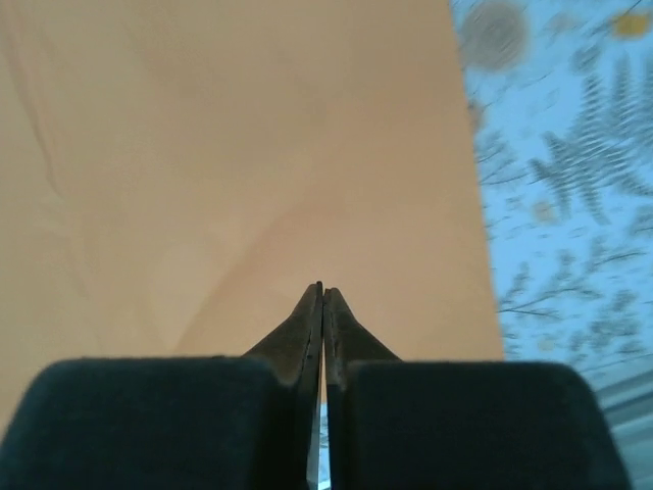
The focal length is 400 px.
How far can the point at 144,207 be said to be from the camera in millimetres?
276

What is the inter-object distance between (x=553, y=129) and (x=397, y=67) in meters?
0.11

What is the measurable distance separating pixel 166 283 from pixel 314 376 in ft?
0.78

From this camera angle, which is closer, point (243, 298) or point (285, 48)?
point (285, 48)

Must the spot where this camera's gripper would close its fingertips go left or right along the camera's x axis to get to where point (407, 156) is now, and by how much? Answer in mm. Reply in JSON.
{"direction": "right", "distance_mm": 55}

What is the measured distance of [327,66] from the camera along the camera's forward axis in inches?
10.31

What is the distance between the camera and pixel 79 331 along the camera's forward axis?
0.29m

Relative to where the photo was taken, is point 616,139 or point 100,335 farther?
point 100,335

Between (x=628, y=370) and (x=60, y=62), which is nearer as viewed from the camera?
(x=60, y=62)

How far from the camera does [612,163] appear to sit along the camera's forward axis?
0.884ft

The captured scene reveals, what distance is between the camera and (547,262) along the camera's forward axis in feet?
0.92

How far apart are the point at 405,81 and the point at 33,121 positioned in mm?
251

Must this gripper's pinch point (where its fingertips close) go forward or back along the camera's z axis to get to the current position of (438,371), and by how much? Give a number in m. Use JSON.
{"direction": "back", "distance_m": 0.115}

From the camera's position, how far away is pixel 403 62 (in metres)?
0.26

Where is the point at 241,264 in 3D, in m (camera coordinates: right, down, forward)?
(-0.061, 0.015, 0.282)

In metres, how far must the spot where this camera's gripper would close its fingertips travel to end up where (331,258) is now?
0.13

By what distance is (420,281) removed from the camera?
282 mm

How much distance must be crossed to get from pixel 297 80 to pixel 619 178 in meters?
0.23

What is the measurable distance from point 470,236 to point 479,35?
132 mm

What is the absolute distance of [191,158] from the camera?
0.890 feet

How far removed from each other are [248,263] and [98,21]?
0.608ft

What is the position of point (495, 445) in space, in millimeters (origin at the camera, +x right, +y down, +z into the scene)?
(13, 15, 30)

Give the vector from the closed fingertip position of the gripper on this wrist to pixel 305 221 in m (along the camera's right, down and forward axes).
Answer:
(-0.014, -0.035, 0.128)

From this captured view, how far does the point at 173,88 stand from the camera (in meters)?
0.26

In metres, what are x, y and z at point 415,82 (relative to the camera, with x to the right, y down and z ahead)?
(0.057, -0.106, 0.263)
